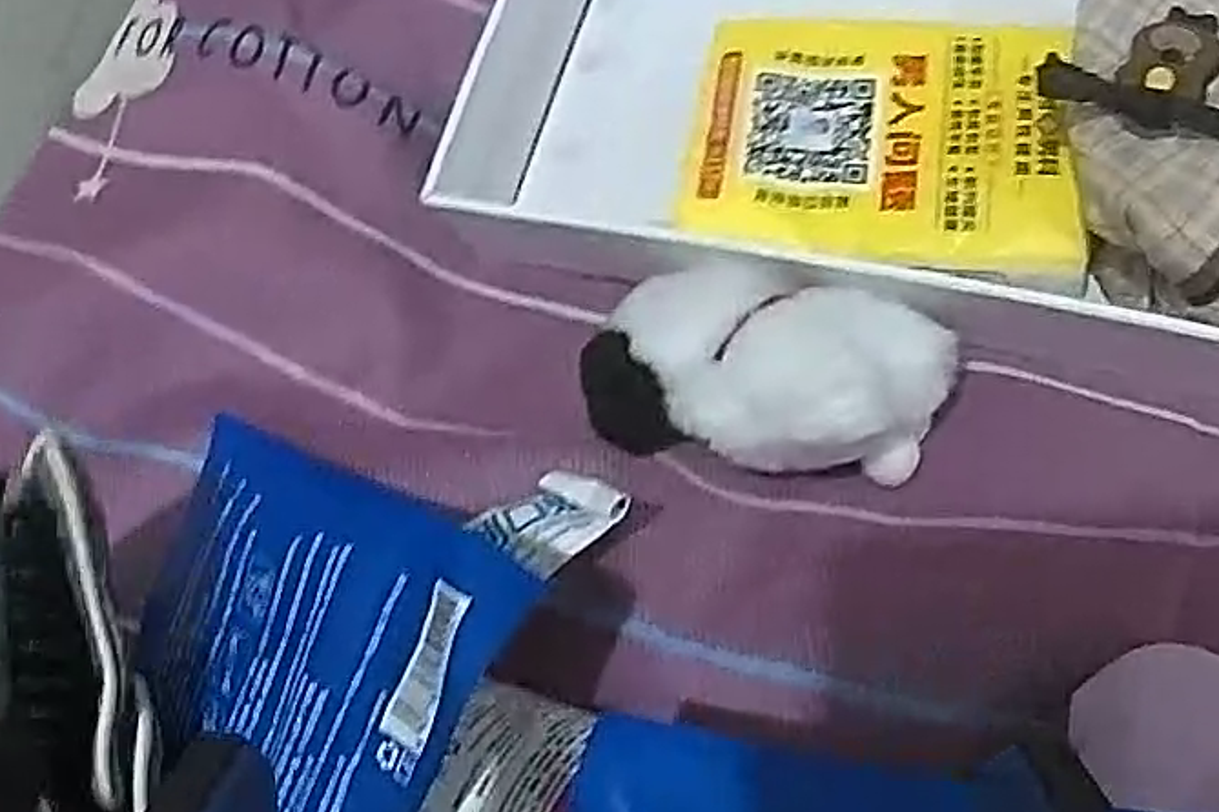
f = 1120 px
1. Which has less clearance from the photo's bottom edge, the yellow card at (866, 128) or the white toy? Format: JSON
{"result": "the white toy"}
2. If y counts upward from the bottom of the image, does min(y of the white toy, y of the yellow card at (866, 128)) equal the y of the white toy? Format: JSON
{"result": "yes"}
